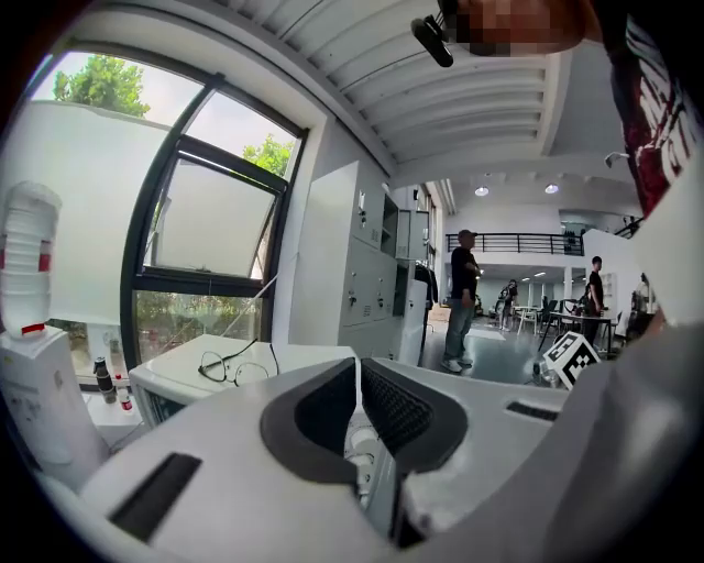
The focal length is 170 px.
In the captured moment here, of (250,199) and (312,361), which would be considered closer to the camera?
(312,361)

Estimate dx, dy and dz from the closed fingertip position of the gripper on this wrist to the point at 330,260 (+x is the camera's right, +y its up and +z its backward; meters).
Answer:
(-0.134, 0.145, -0.731)

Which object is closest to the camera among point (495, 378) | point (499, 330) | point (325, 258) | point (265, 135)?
point (325, 258)

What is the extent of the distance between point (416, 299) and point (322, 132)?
172.3 centimetres

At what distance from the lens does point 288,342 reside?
993 mm

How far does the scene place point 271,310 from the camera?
1152mm

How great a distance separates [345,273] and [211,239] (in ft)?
3.399

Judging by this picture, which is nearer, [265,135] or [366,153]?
[265,135]

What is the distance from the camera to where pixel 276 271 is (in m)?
1.167

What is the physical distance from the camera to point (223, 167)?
82.7cm

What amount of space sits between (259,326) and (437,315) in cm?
468.0

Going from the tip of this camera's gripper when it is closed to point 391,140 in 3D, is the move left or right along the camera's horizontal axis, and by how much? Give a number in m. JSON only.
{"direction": "right", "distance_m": 0.418}

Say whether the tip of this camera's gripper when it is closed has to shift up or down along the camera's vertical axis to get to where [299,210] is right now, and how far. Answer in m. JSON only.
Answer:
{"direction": "up", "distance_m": 0.523}

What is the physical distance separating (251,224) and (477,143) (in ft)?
8.192

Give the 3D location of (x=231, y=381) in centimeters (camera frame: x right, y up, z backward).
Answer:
(-19.0, -15.9, -19.6)

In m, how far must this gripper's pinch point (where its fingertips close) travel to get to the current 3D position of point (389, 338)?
1.225

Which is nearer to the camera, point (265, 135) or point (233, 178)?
point (233, 178)

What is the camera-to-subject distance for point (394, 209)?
1.268 meters

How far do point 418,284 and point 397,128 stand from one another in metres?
1.727

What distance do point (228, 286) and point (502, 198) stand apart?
6786 mm

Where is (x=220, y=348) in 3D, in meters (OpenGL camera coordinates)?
(-0.297, -0.156, -0.292)

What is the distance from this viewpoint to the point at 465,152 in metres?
1.437

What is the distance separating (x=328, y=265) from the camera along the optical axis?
0.845 meters

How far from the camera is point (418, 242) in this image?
4.003ft

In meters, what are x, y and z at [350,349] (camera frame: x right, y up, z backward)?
(-0.013, -0.191, -0.424)

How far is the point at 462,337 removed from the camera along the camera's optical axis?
1.764 m

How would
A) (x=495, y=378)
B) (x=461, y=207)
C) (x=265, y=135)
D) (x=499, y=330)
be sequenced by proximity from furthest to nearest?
(x=461, y=207) > (x=499, y=330) > (x=495, y=378) > (x=265, y=135)
